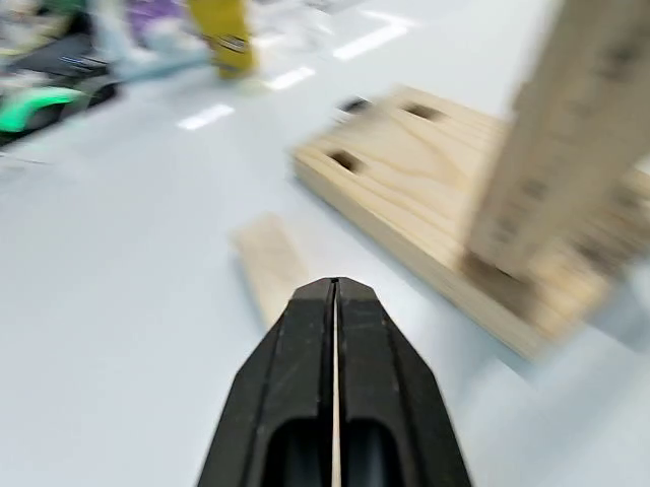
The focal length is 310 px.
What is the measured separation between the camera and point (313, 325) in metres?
0.072

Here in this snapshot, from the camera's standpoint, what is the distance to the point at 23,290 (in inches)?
9.99

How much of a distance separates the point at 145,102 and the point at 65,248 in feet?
0.933

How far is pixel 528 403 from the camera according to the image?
14.6 centimetres

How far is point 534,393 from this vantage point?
0.149m

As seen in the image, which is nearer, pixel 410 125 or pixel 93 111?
pixel 410 125

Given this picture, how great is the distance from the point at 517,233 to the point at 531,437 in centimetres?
9.2

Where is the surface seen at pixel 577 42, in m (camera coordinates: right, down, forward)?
(0.069, -0.062, 0.084)

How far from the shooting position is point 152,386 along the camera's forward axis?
184 millimetres

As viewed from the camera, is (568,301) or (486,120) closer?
(568,301)

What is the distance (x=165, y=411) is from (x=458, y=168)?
24.2 centimetres

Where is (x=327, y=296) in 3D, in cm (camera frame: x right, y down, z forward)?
(-0.1, 0.9, 8.4)

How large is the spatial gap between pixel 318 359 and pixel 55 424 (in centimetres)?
21.1

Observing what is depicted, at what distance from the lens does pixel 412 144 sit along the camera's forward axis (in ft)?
0.800

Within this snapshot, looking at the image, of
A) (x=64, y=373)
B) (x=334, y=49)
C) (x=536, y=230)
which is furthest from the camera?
(x=334, y=49)

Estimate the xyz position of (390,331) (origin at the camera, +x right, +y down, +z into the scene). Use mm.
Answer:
(13, 15, 70)

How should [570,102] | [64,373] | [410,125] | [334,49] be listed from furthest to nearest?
1. [334,49]
2. [410,125]
3. [64,373]
4. [570,102]

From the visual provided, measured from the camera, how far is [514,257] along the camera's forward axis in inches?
6.02

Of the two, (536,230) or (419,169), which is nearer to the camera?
(536,230)

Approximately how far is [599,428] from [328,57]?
0.485 metres

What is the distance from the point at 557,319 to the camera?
0.495 ft

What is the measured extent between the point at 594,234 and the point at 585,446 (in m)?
0.112

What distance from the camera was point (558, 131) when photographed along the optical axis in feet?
0.339
